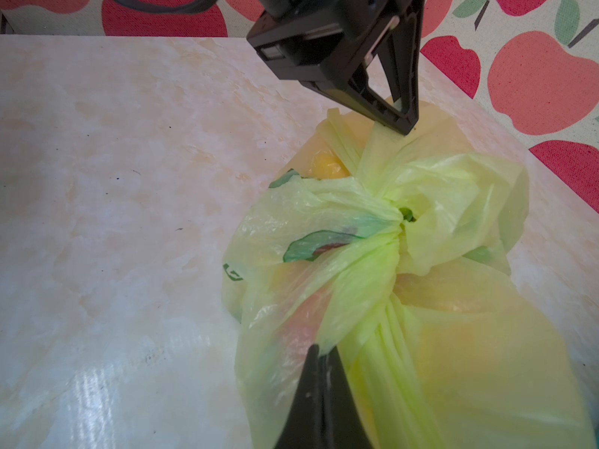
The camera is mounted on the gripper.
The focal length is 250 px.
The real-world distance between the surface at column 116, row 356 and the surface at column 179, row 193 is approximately 13.2 cm.
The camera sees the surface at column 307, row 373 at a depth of 7.8 cm.
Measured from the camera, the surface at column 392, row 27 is 11.3 cm away.
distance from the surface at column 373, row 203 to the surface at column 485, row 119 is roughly 48.5 cm
